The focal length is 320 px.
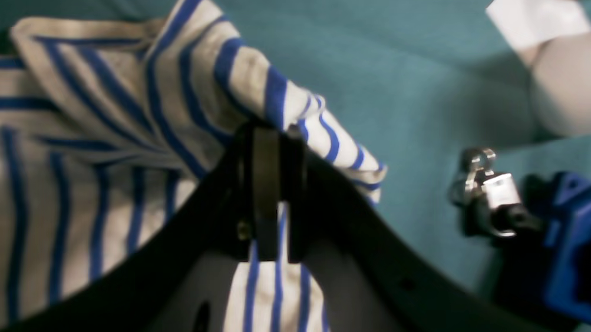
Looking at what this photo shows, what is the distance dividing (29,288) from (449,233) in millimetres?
249

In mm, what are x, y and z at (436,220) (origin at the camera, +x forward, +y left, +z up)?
(229, -97, -38)

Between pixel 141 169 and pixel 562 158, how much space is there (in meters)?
0.314

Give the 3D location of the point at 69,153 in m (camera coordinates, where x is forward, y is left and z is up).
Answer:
(0.146, 0.107, 0.006)

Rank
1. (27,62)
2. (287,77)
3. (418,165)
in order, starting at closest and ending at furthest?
(27,62) → (287,77) → (418,165)

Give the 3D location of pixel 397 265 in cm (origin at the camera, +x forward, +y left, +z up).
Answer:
(6.2, -1.9, -1.9)

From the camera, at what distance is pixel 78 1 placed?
0.473 ft

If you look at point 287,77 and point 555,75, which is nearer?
point 287,77

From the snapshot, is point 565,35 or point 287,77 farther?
point 565,35

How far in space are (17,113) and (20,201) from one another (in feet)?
0.132

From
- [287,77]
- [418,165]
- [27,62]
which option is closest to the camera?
[27,62]

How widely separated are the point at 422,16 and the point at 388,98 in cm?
6.0

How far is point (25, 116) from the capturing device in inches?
5.46

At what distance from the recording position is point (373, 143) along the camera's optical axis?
20.7 cm

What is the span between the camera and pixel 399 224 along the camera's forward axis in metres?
0.217

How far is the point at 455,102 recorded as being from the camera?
0.752 feet

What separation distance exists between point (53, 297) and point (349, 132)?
0.177 metres

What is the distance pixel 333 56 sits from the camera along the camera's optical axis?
7.62 inches

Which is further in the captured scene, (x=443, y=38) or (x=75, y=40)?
(x=443, y=38)

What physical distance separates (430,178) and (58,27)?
0.228m

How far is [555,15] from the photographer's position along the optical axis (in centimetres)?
26.1

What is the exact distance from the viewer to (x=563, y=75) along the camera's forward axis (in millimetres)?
238

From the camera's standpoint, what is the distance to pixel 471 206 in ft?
0.779
